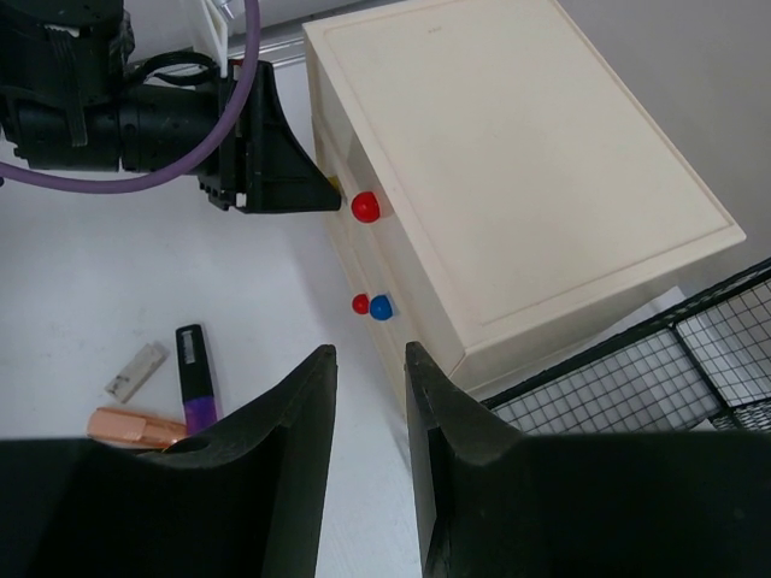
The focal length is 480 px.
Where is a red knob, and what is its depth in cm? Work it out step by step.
Pixel: (365, 207)
Edge pixels: (360, 193), (370, 223)
Apparent size = √((370 − 360)² + (223 − 193)²) = 32 px
Actual size ≈ 1.9 cm
Distance from the camera = focal length × actual size ÷ apparent size = 480 × 1.9 ÷ 32 = 28.5 cm
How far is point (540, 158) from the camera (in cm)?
26.2
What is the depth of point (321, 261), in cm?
49.3
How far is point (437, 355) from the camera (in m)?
0.266
